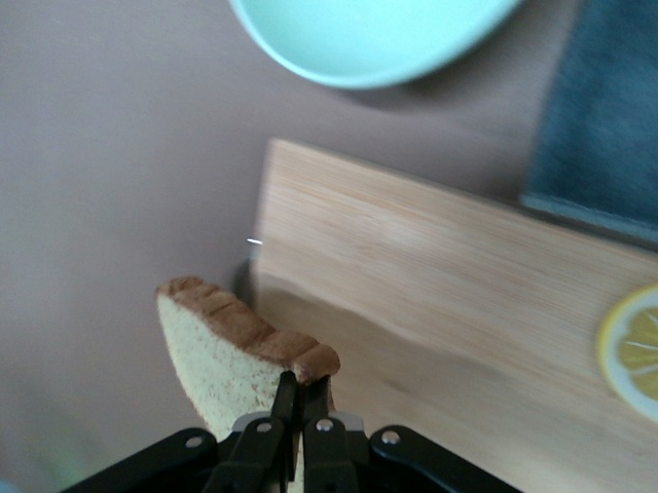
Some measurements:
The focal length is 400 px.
the spot at pixel (552, 435) camera distance: 17.6 cm.
the spot at pixel (465, 165) camera distance: 18.1 cm.
the slice seen at (221, 354) camera distance: 17.9 cm.
the spot at pixel (582, 152) camera distance: 15.2 cm.
the spot at pixel (282, 448) camera distance: 11.3 cm.
